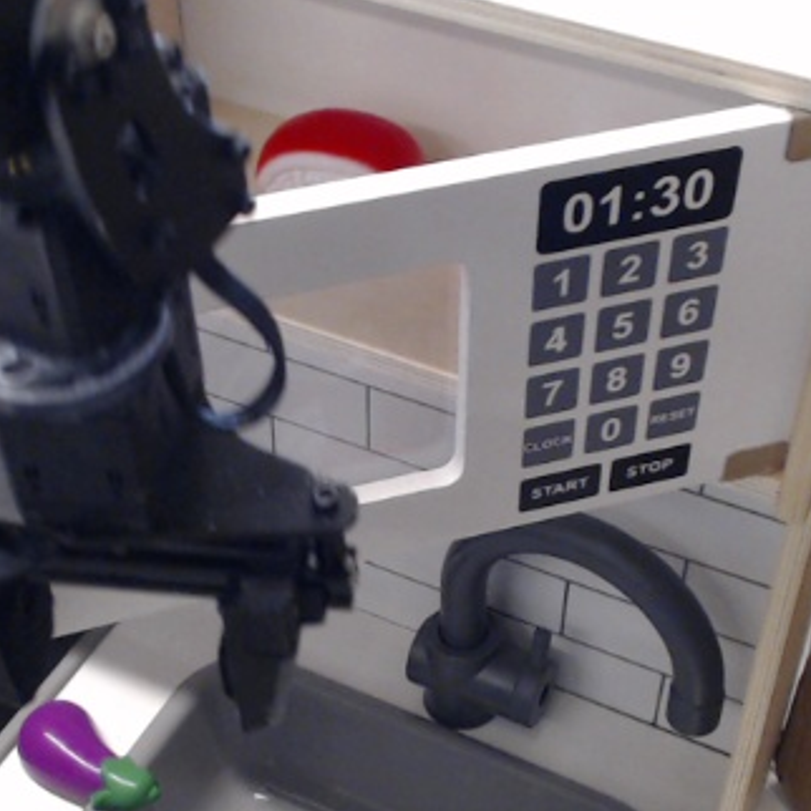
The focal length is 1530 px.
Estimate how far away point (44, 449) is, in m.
0.28
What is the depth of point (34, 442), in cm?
28.4
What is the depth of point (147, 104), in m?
0.23
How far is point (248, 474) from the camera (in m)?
0.31
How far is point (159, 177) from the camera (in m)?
0.24
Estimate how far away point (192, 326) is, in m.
0.31
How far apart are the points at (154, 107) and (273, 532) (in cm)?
9.3
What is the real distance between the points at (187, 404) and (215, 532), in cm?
3.2
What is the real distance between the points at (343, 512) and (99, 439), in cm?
5.1
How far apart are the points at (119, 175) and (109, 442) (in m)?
0.06
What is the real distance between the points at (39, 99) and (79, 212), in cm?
3.3
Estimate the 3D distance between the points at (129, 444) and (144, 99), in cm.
7.1
